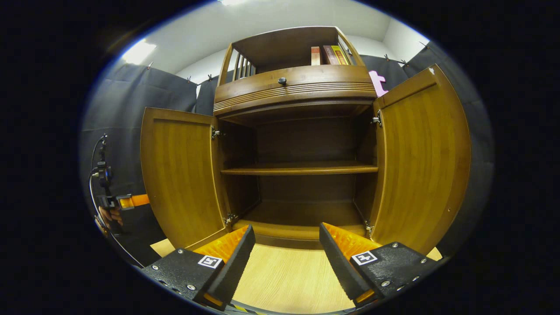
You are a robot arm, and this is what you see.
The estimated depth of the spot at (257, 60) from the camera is 73.9 cm.
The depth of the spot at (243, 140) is 70.4 cm.
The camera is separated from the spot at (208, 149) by 46.6 cm.
